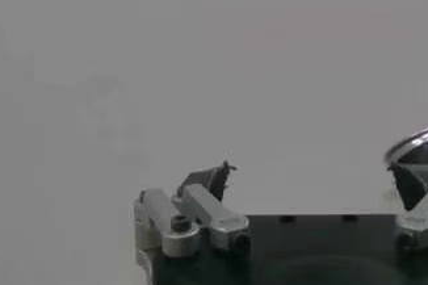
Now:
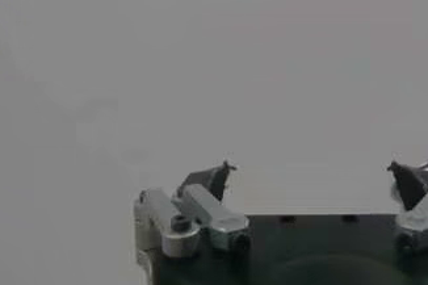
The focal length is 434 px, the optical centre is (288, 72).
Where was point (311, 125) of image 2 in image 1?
[305, 103]
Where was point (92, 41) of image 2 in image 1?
[86, 23]
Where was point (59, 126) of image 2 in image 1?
[56, 109]
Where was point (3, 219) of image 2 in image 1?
[3, 201]
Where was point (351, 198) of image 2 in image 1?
[345, 173]
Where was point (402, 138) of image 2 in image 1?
[394, 114]
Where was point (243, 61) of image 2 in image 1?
[237, 41]
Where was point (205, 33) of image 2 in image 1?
[198, 14]
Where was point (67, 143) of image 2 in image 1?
[65, 125]
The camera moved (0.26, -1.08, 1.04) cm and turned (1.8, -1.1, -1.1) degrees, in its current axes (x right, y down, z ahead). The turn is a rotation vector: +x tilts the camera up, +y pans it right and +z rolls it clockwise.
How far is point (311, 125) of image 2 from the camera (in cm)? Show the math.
Same point in image 1: (305, 103)
Lens distortion: small
Corrected for the turn = (305, 103) rotated by (-1.8, 1.1, 1.1) degrees = (313, 117)
Parallax in y = 117 - 125 = -8 px, too small to triangulate
Estimated depth ≈ 64.6 cm
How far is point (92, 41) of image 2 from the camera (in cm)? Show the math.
Same point in image 1: (86, 23)
Lens distortion: small
Corrected for the turn = (86, 23) rotated by (-1.8, 1.1, 1.1) degrees = (97, 33)
Parallax in y = 33 - 41 = -8 px, too small to triangulate
Estimated depth ≈ 60.6 cm
